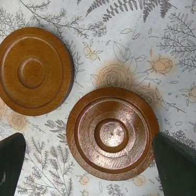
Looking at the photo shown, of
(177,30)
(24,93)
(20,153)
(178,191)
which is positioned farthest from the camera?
(24,93)

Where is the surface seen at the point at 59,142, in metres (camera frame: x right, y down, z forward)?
(-0.050, 0.057, 0.287)

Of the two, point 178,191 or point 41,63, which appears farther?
point 41,63

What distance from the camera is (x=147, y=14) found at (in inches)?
9.77

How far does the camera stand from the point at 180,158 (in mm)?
105

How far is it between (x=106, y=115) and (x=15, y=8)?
180 mm

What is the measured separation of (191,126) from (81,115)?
12.2 centimetres

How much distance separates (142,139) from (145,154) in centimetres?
1.7

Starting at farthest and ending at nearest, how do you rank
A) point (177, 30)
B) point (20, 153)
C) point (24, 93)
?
point (24, 93) → point (177, 30) → point (20, 153)

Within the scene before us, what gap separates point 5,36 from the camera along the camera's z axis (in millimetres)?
296

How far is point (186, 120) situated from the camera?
0.803ft

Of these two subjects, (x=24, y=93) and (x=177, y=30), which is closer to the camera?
(x=177, y=30)

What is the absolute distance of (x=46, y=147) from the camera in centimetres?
29.3

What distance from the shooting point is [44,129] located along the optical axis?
29.2cm

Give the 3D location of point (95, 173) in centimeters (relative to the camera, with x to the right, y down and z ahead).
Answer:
(-0.3, 9.0, 26.7)

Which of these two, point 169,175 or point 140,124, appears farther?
point 140,124

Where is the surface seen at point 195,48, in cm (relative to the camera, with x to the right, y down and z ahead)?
(10.0, -5.1, 23.8)

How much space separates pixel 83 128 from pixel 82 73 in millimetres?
65

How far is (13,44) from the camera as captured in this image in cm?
28.1

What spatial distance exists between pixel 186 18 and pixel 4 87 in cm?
23.0

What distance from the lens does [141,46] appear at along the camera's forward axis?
252mm

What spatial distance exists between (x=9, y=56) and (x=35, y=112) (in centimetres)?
7.8

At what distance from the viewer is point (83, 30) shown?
26.8 cm
